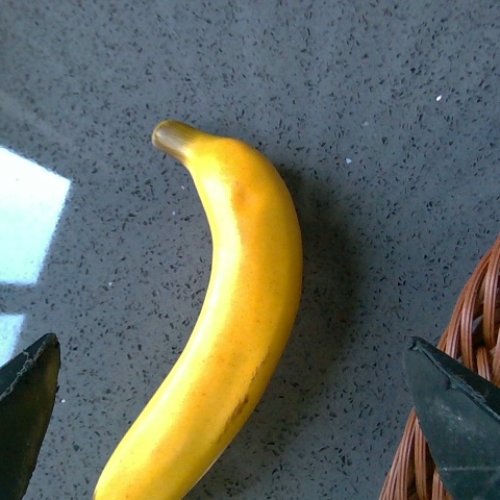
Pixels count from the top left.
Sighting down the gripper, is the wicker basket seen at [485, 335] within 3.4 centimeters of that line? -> nope
